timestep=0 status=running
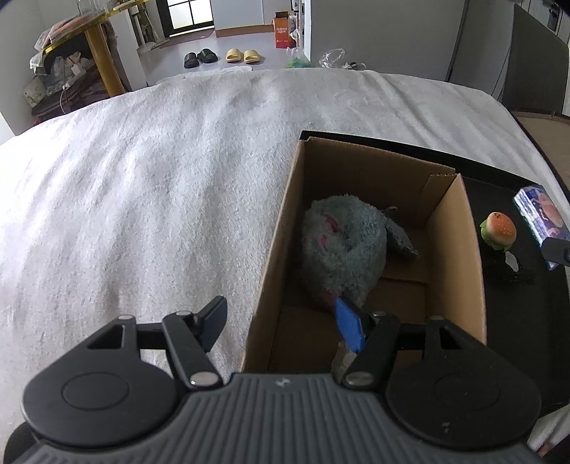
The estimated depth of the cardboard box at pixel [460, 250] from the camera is 17.3 centimetres.
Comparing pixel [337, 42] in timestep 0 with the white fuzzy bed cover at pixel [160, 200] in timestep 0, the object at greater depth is pixel [337, 42] in timestep 0.
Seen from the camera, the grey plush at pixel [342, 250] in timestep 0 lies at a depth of 18.3 centimetres.
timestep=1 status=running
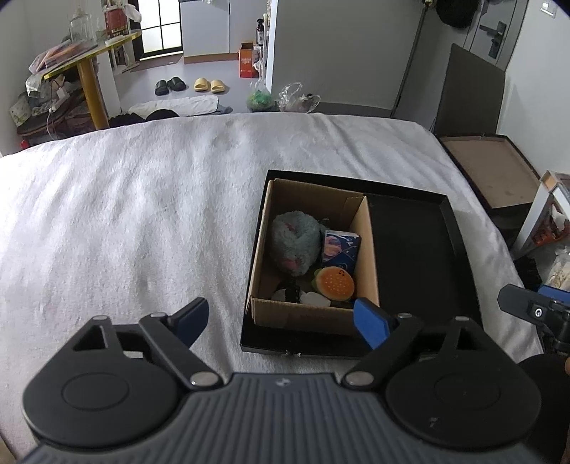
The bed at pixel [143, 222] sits 43.8 centimetres from the camera.
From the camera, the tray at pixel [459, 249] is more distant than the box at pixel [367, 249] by 9.2 centimetres.
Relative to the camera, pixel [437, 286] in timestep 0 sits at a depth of 20.4 centimetres.
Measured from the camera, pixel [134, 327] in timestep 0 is 8.1 centimetres away.
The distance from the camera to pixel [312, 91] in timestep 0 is 44.3 centimetres.
